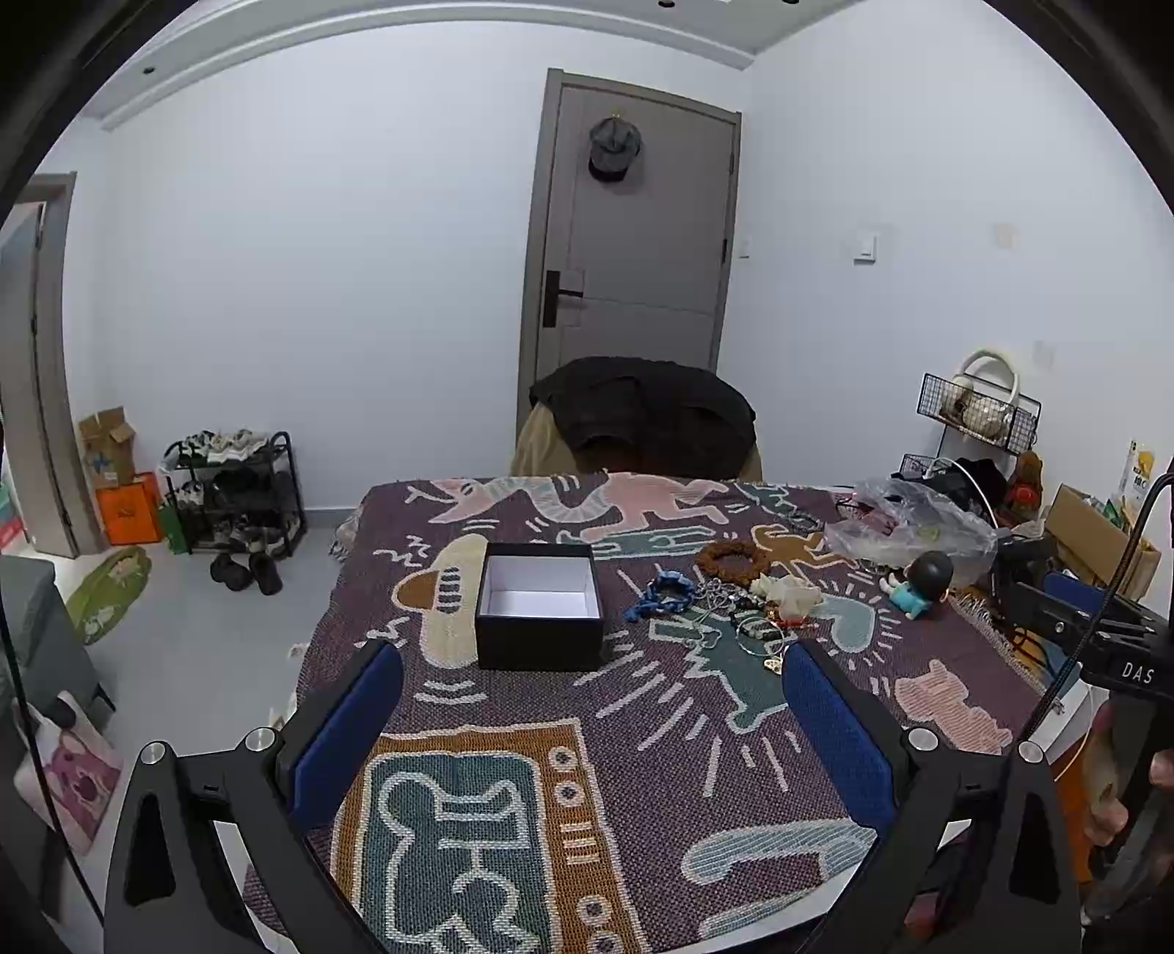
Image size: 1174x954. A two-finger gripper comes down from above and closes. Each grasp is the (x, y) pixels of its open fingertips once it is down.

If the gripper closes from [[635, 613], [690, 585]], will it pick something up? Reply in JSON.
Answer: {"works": false, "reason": "slips"}

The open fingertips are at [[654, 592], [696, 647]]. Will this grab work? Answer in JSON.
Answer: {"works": false, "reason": "finger_hits_object"}

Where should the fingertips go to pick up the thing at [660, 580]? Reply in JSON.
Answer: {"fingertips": [[638, 573], [678, 624]]}

